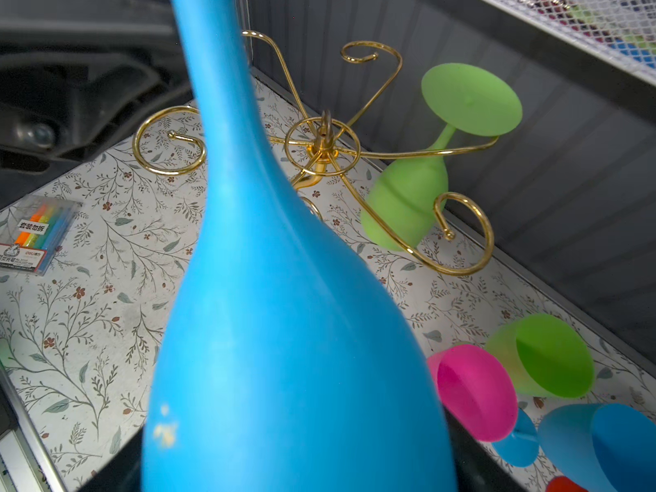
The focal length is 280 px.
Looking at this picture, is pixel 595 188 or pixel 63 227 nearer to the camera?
pixel 595 188

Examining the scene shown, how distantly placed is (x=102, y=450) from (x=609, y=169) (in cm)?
77.5

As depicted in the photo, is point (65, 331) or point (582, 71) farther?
point (65, 331)

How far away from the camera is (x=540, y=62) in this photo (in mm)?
380

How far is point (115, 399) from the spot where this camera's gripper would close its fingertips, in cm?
44.5

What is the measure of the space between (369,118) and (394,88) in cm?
9.1

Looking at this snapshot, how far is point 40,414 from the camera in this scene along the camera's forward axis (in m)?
0.359

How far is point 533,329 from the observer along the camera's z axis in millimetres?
366

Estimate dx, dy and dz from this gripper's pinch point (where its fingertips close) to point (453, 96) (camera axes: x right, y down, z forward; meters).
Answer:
(0.104, -0.155, 0.123)

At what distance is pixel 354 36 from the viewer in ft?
1.697

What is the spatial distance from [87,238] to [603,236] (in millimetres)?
866

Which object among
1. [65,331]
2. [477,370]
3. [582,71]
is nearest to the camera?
[477,370]

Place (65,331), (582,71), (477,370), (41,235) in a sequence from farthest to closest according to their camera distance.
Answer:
(41,235), (65,331), (582,71), (477,370)

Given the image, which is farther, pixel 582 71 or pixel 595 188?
pixel 595 188

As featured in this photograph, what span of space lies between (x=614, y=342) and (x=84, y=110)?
2.528 feet

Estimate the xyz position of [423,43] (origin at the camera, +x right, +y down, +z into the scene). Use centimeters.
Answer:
(15.1, -30.5, 45.2)

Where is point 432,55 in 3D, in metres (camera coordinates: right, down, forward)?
(0.166, -0.289, 0.455)

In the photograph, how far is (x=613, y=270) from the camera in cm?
48.6

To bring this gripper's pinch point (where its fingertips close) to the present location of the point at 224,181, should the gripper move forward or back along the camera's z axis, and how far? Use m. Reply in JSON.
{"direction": "back", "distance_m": 0.044}

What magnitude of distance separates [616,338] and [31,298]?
1.016 metres

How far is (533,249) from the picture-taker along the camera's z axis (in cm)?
55.4

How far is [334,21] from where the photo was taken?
524mm

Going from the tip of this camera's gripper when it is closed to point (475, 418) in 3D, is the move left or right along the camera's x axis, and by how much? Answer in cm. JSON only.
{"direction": "right", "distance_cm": 17.1}

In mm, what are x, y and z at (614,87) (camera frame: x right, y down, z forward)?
(335, -175, 353)

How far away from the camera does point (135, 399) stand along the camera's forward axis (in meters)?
0.384

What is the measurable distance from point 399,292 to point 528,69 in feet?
1.158

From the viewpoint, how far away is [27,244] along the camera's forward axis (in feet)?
1.429
